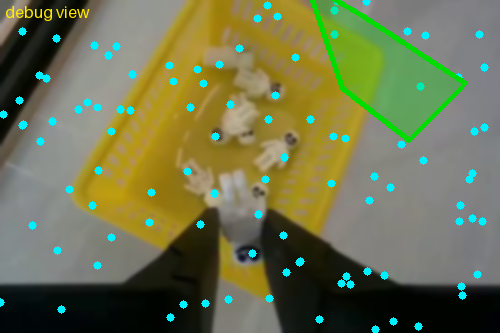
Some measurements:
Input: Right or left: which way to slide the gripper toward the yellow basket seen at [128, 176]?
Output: left
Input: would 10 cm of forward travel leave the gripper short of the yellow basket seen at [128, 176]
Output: no
